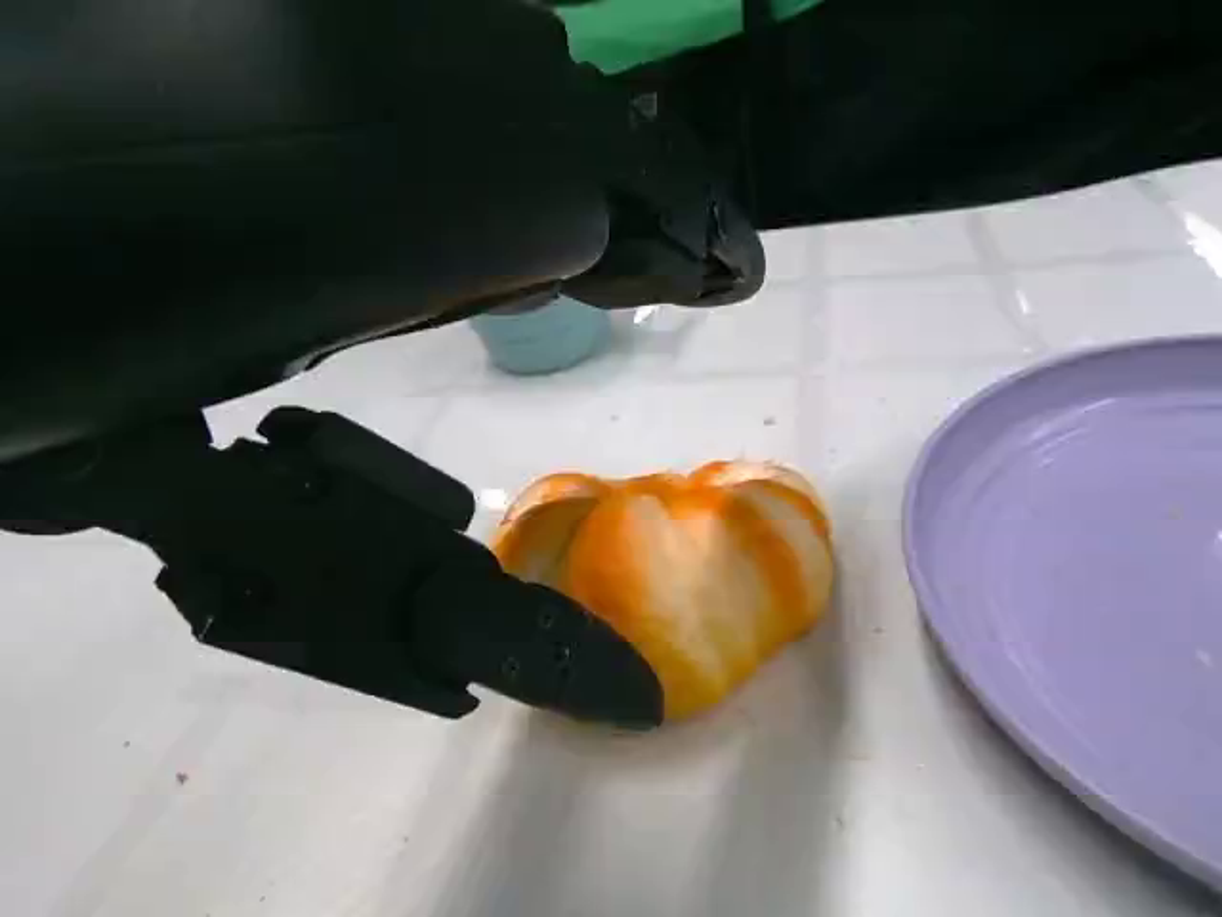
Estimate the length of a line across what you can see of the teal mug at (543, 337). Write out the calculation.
Physical size ~ 6.9 cm
Opposite edges: (486, 348), (613, 325)
Size in pixels = sqrt((613 - 486)**2 + (348 - 325)**2) = 129 px
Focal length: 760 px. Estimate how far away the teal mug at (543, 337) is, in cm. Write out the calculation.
Distance = focal length * physical size / size in pixels = 760 * 6.9 / 129 = 40.7 cm
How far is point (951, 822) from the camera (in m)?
0.17
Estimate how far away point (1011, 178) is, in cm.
61.4
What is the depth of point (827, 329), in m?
0.36
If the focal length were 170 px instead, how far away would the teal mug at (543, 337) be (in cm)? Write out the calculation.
Distance = focal length * physical size / size in pixels = 170 * 6.9 / 129 = 9.1 cm
